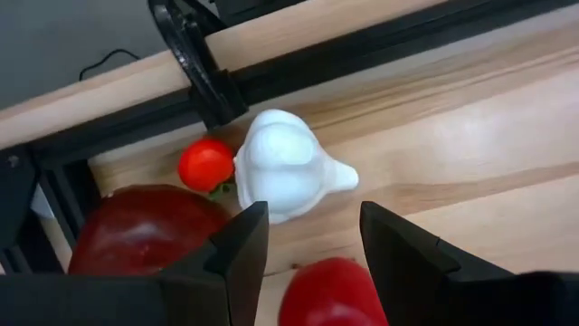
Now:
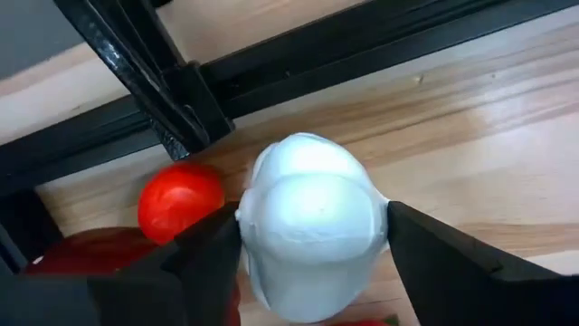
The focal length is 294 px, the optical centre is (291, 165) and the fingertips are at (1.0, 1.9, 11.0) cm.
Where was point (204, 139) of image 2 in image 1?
[229, 115]
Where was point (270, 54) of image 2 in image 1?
[275, 66]
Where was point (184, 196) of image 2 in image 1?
[212, 155]
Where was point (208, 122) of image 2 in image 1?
[233, 105]
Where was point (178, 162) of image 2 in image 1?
[205, 137]
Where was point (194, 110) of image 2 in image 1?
[225, 97]
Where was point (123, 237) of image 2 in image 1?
[164, 187]
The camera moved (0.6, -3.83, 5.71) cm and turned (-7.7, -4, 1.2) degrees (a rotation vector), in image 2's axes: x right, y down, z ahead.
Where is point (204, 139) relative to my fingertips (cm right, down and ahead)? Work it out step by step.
Same point in image 1: (229, 115)
Lens distortion: small
With the camera's turn undone = (229, 115) rotated by (7.7, 4, -1.2) degrees = (247, 75)
Shift in y = 75 - 139 = -64 px
Pixels from centre = 75 - 165 = -90 px
Depth = (focal length * move down - pixels from centre * move ahead) / shift = (294 * (-3.83) - (-90) * 5.71) / (-64) = (-1126.02 - (-513.9)) / (-64) = -612.12 / (-64) = 9.6 cm
Right of the camera = (x - centre x) * depth / focal length = (204 - 291) * 9.6 / 294 = -2.8 cm
Down from the camera = (y - centre y) * depth / focal length = (139 - 165) * 9.6 / 294 = -0.8 cm
Offset = (right, down, depth) - fingertips = (-2.8, -0.8, 9.6) - (1.0, 1.9, 11.0) = (-3.8, -2.7, -1.4) cm
Between the fingers? no
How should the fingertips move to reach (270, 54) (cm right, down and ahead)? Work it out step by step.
Same point in image 1: (275, 66)
Lens distortion: small
With the camera's turn undone = (275, 66) rotated by (7.7, 4, -1.2) degrees = (293, 20)
Shift in y = 20 - 54 = -34 px
Pixels from centre = 20 - 165 = -145 px
Depth = (focal length * move down - pixels from centre * move ahead) / shift = (294 * (-3.83) - (-145) * 5.71) / (-34) = (-1126.02 - (-827.95)) / (-34) = -298.07 / (-34) = 8.8 cm
Right of the camera = (x - centre x) * depth / focal length = (270 - 291) * 8.8 / 294 = -0.6 cm
Down from the camera = (y - centre y) * depth / focal length = (54 - 165) * 8.8 / 294 = -3.3 cm
Offset = (right, down, depth) - fingertips = (-0.6, -3.3, 8.8) - (1.0, 1.9, 11.0) = (-1.6, -5.2, -2.2) cm
Between the fingers? no
